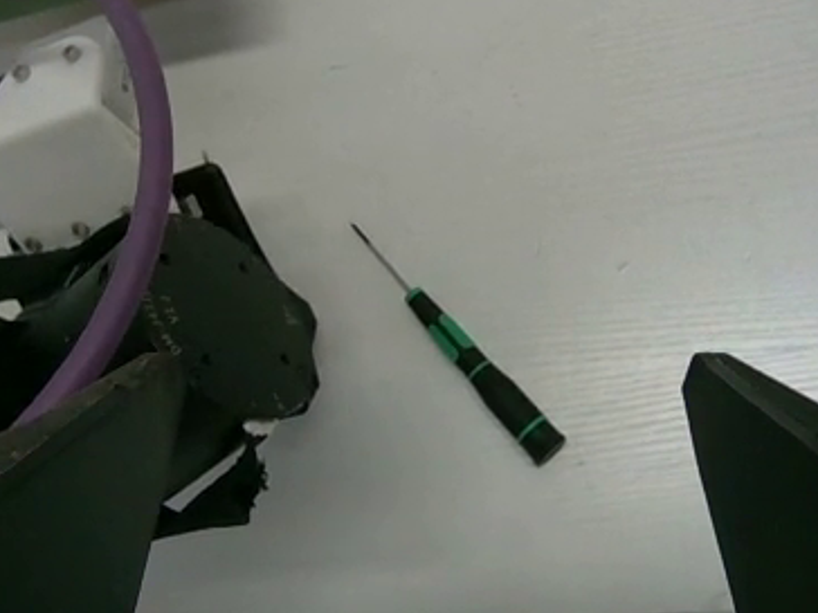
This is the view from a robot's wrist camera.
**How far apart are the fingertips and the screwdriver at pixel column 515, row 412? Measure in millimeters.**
239

